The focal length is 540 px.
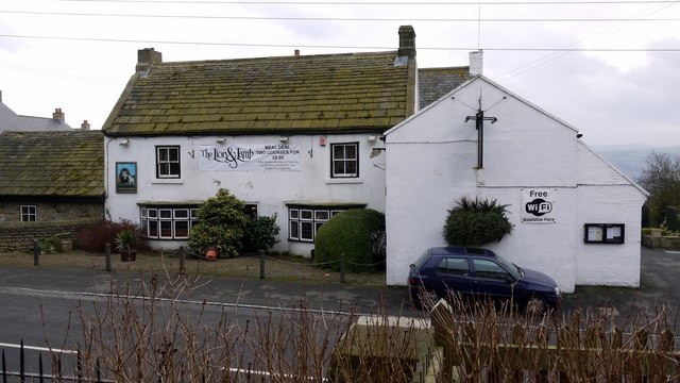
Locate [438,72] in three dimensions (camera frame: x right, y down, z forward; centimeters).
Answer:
(549, -662, 3038)

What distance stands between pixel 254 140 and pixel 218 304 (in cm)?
959

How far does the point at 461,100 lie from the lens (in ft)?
52.7

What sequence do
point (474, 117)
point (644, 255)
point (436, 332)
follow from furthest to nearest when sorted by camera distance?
point (644, 255) → point (474, 117) → point (436, 332)

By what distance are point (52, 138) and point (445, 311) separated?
28611 mm

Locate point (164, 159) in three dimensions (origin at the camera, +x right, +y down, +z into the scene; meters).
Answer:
(-7.48, -1.38, 23.14)

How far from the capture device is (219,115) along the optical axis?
2298 centimetres

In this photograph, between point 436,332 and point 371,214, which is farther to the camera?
point 371,214

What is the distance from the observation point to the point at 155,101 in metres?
24.2

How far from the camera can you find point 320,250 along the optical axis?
18578 mm

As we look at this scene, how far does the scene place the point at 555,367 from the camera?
3426 millimetres

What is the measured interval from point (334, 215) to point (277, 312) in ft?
23.6

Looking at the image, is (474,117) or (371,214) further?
(371,214)

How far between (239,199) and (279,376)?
63.4ft

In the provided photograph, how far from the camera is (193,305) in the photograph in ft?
46.2

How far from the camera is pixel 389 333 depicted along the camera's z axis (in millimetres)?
4215

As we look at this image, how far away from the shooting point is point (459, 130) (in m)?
16.1

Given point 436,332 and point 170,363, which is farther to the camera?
point 436,332

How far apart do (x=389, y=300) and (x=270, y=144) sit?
9.62 metres

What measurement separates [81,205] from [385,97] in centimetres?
1419

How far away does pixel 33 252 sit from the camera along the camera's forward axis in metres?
20.9

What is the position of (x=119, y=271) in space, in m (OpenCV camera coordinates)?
(-7.23, 2.63, 17.83)

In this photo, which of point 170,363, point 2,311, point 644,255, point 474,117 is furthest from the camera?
point 644,255
